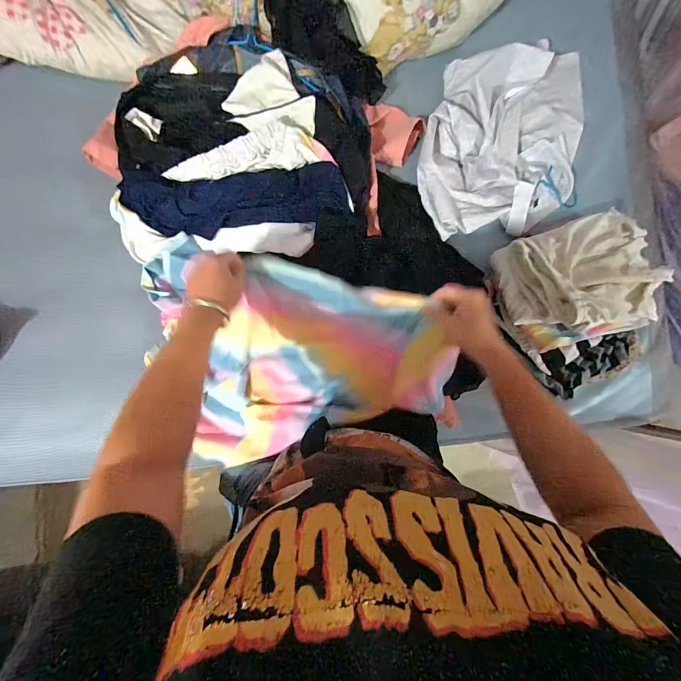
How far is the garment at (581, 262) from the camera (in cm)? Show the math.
Edges: (491, 269), (671, 270)
True size ≈ 34.7 cm
Size in the image = √((671 - 491)² + (270 - 269)²) = 180 px
Focal length ≈ 330 px
Distance = focal length × true size / size in the image = 330 × 34.7 / 180 = 63.6 cm
